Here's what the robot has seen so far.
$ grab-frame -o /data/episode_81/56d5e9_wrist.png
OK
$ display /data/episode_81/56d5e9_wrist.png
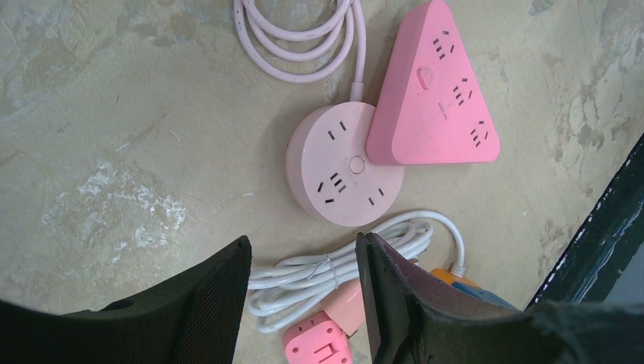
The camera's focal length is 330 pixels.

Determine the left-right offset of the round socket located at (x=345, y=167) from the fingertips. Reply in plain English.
Seen from the wrist camera, the round socket located at (x=345, y=167) is offset from the fingertips by 22 mm to the right.
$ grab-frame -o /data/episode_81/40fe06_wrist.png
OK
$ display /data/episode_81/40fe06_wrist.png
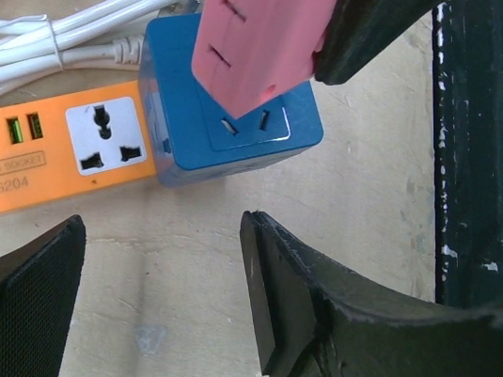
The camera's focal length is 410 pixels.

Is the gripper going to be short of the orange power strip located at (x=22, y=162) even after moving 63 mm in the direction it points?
no
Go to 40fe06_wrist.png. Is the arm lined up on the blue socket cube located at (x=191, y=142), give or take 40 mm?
yes
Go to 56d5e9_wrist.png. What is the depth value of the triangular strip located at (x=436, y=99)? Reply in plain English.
The camera sees the triangular strip located at (x=436, y=99) at a depth of 255 mm.
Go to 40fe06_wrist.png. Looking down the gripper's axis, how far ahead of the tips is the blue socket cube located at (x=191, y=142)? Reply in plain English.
The fingertips would draw level with the blue socket cube located at (x=191, y=142) after a forward move of 19 mm.
